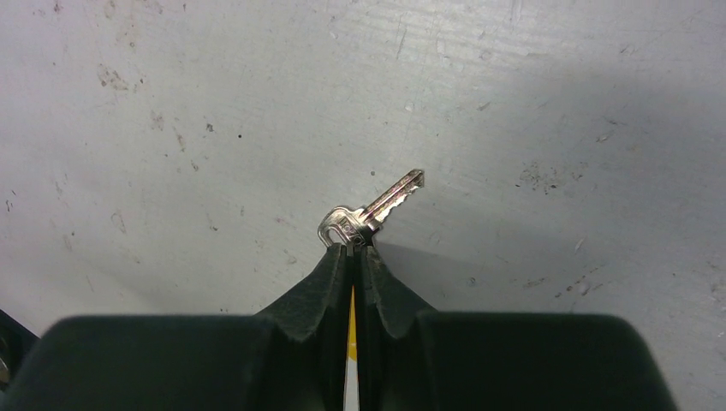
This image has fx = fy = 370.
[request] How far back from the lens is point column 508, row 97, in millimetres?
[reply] 121 mm
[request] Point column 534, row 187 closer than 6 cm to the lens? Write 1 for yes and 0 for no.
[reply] 0
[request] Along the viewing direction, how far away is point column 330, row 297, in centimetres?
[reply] 9.2 cm
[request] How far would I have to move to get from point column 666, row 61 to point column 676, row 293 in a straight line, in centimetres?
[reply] 7.2 cm
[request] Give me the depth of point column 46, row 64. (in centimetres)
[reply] 20.3 cm
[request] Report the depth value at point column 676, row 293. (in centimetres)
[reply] 11.7 cm
